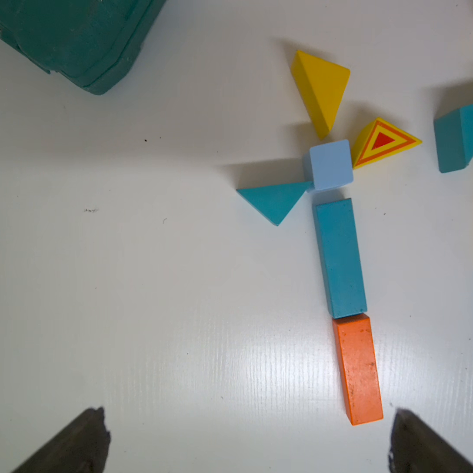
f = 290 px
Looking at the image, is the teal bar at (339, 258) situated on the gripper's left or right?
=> To line up with the teal bar at (339, 258), the gripper must shift right.
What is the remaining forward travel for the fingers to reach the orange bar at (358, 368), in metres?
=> Along the tool axis, the orange bar at (358, 368) sits beyond the tool tip by 0.122 metres.
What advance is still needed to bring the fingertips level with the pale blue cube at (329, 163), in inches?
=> The along-axis distance from the fingertips to the pale blue cube at (329, 163) works out to 6.3 inches.
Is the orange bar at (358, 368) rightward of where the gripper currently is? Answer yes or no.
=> yes
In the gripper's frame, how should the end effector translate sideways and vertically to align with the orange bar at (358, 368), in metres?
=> In the gripper frame, pointing the fingers straight at the orange bar at (358, 368) calls for a shift of 0.093 metres right and 0.103 metres down.
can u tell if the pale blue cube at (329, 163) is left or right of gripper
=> Aligning the TCP with the pale blue cube at (329, 163) requires a shift to the right.
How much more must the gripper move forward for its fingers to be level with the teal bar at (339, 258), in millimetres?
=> Measured along the approach axis, the fingertips are short of the teal bar at (339, 258) by 151 millimetres.
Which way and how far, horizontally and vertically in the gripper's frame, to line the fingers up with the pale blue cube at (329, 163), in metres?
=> In the gripper's frame, pointing the fingers straight at the pale blue cube at (329, 163) calls for a shift of 0.059 metres right and 0.051 metres up.
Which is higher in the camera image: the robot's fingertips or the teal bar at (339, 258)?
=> The teal bar at (339, 258) is higher in the camera image.
